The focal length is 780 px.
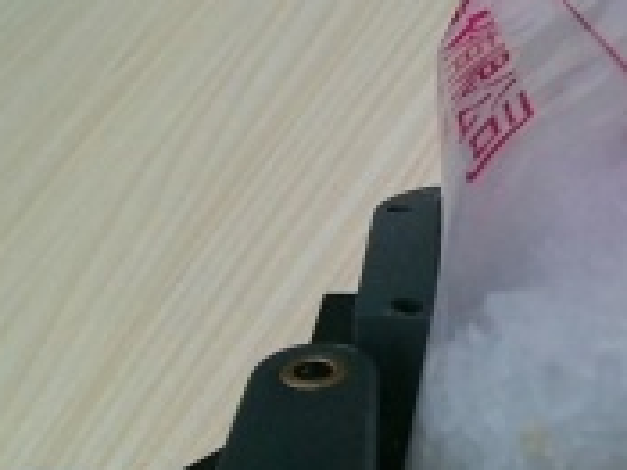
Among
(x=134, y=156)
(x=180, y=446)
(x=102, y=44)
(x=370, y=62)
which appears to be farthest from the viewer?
(x=102, y=44)

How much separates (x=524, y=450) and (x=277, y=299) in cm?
14.2

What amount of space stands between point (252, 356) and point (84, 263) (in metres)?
0.085

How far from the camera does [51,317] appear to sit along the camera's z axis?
25.4 cm

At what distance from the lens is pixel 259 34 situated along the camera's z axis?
279mm

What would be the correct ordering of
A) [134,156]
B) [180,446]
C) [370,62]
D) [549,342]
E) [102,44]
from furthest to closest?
[102,44], [134,156], [370,62], [180,446], [549,342]

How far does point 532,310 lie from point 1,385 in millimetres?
213

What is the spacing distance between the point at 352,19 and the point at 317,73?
22 mm

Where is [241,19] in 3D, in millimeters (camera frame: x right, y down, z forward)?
(-24, -77, 290)

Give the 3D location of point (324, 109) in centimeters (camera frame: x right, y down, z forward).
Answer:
(0.4, -3.7, 23.7)

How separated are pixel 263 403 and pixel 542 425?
2.7 centimetres

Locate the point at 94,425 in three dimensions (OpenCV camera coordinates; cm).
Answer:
(-5.6, 5.0, 21.8)

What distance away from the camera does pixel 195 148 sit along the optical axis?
26.2 cm

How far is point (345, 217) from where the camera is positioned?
0.208 meters

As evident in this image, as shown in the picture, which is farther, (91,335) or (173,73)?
(173,73)

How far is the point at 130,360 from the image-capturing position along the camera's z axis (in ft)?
0.733

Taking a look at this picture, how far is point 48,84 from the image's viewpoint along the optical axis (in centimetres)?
34.2

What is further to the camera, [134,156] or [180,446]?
[134,156]

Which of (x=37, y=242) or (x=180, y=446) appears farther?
(x=37, y=242)

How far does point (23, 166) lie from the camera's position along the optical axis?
0.315 meters

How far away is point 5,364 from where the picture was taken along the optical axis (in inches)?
9.99

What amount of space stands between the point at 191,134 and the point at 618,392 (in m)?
0.221

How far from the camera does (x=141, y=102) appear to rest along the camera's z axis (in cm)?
29.5
